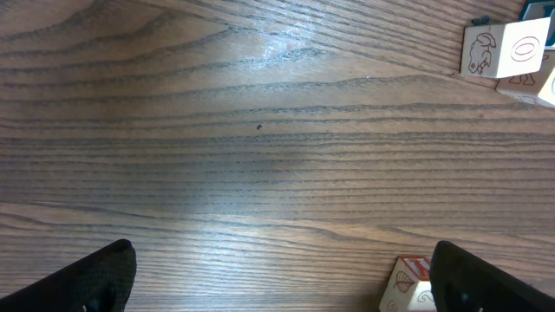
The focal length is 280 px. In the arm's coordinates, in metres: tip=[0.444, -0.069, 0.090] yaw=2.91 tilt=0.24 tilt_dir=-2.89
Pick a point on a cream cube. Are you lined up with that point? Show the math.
Cream cube: pixel (504, 47)
Spot straight below the gripper: (245, 159)
Offset right in the picture ~ 0.148 m
Offset up in the picture ~ 0.071 m
Picture right, in the arm's axes = (cos(yaw), sin(yaw)) = (cos(2.91), sin(2.91)) = (-0.973, 0.230)
Picture up, in the arm's axes = (-sin(yaw), cos(yaw)) = (-0.230, -0.973)
Move = offset right * picture right + offset up * picture up = 0.148 * (-0.973, 0.230) + 0.071 * (-0.230, -0.973) = (-0.160, -0.035) m
Goal = tip + move = (0.444, -0.069) + (-0.160, -0.035) = (0.284, -0.104) m
Length of the move = sqrt((-0.160)**2 + (-0.035)**2) = 0.164 m
Lined up (within 0.02 m)? 0.164 >= 0.02, so no
